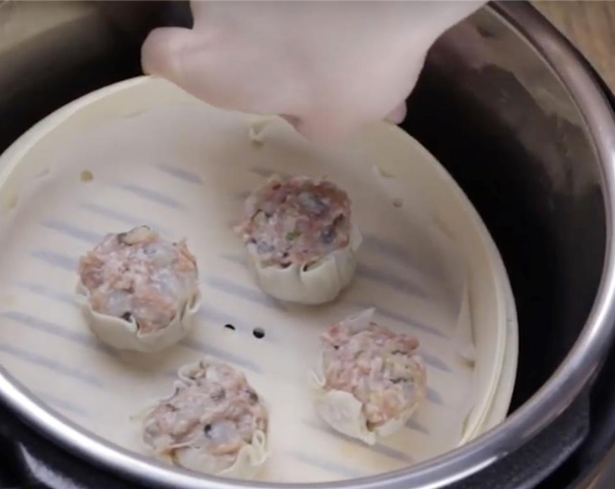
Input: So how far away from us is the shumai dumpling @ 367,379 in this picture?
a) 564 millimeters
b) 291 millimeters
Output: a)
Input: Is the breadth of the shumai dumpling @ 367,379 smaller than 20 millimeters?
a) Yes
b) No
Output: b)
